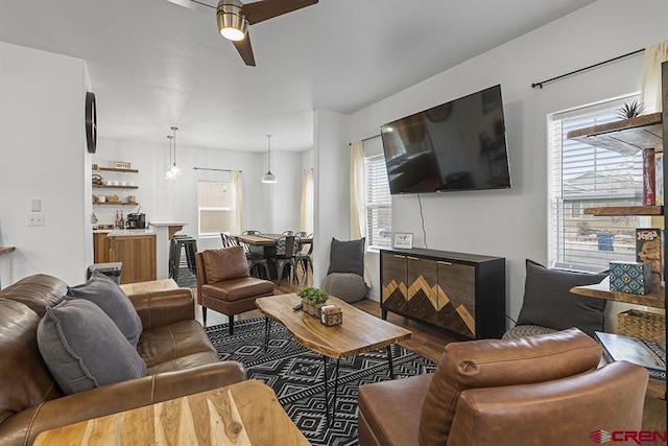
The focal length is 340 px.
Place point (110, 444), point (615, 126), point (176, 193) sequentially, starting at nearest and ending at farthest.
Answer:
1. point (110, 444)
2. point (615, 126)
3. point (176, 193)

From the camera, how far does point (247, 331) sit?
3.53 m

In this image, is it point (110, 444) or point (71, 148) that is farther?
point (71, 148)

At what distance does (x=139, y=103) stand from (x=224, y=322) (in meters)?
3.23

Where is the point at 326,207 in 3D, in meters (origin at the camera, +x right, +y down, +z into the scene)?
(-0.11, -0.23, 5.03)

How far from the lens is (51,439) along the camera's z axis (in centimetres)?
89

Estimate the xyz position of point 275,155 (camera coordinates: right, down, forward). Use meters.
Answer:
(-1.42, -1.63, 8.28)

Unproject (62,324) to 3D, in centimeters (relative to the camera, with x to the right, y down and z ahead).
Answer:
(-95, 35, 120)

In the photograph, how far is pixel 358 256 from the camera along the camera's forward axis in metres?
4.79

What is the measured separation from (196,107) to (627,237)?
198 inches

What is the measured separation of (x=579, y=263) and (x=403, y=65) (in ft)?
7.96

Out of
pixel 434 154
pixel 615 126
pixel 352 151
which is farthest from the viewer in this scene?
pixel 352 151

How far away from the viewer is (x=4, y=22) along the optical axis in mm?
2697

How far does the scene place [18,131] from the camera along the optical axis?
3.05 metres

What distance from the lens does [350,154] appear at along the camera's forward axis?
5.20 metres

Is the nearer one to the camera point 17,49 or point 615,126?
point 615,126

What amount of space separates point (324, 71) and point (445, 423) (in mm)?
3480

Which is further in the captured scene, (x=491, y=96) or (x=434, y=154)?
(x=434, y=154)

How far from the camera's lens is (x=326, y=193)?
502 centimetres

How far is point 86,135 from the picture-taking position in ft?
11.0

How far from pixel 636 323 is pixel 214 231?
773 cm

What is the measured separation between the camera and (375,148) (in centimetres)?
480

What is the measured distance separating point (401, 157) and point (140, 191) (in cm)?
589
